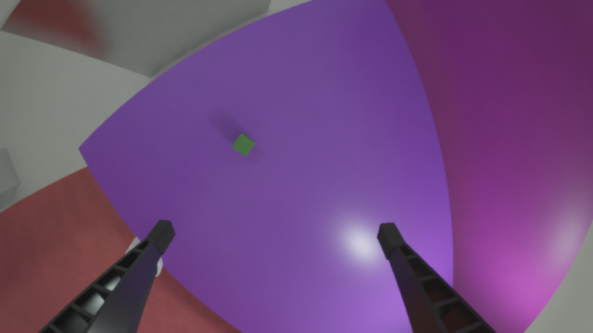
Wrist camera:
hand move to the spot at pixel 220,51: left: 11.9 cm, up: 11.5 cm and forward: 32.3 cm
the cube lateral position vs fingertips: left: 7.6 cm
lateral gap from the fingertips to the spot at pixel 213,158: left: 13.7 cm
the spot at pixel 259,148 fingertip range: 32.2 cm
